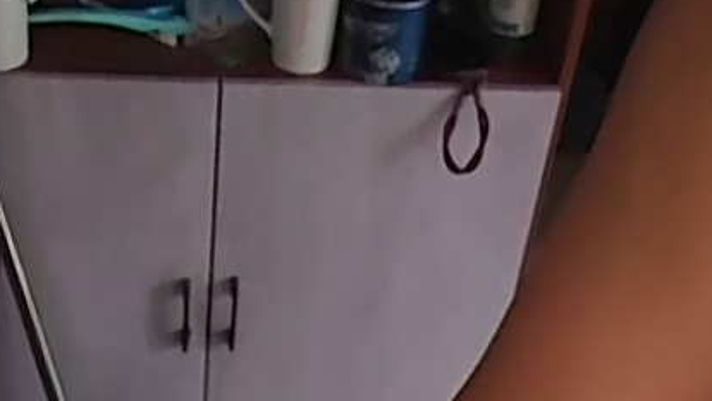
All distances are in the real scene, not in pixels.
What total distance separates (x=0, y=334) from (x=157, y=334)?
21.0cm

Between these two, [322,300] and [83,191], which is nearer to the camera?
[83,191]

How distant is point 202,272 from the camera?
4.550 feet

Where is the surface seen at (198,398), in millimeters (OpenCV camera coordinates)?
(-229, 287, 1486)

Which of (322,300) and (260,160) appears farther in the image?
(322,300)

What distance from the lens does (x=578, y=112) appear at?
1302mm

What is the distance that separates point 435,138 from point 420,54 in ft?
0.363

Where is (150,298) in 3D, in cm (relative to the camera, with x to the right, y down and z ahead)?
(-28.0, 13.3, 138.1)

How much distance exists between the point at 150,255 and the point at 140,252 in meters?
0.016

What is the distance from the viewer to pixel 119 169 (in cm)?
128.0

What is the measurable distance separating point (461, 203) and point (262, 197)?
259 millimetres

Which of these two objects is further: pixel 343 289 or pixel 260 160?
pixel 343 289

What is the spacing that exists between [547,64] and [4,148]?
675 millimetres

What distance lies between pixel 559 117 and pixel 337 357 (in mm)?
485

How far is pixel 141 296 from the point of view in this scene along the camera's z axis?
137.5 cm

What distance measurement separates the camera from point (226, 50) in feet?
4.338

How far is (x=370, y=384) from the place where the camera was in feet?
5.081

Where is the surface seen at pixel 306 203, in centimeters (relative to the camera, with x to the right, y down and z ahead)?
(-6.5, 0.4, 135.2)

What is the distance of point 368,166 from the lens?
132.2cm

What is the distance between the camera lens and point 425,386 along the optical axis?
155.2cm

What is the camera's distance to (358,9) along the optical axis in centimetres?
120.3
